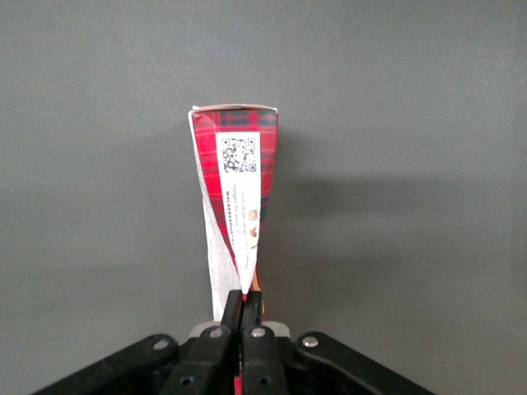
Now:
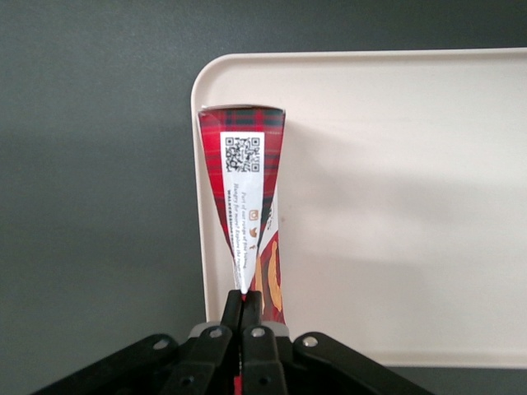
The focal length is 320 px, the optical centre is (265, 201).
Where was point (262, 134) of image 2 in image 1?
moved
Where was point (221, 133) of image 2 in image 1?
moved
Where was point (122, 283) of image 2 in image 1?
[448, 256]
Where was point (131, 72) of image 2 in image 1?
[486, 14]
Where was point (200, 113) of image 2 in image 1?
moved
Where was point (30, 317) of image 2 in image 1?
[341, 311]
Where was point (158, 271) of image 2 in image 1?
[490, 236]
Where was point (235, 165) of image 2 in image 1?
moved
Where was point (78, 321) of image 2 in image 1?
[394, 308]
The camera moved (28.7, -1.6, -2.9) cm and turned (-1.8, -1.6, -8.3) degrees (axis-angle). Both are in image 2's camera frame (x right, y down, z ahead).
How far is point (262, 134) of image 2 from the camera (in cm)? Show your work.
Same point in image 1: it moved, so can't triangulate
Estimated depth ≈ 14.2 cm
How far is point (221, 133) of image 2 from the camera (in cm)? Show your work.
Same point in image 1: it moved, so can't triangulate
Estimated depth ≈ 14.2 cm
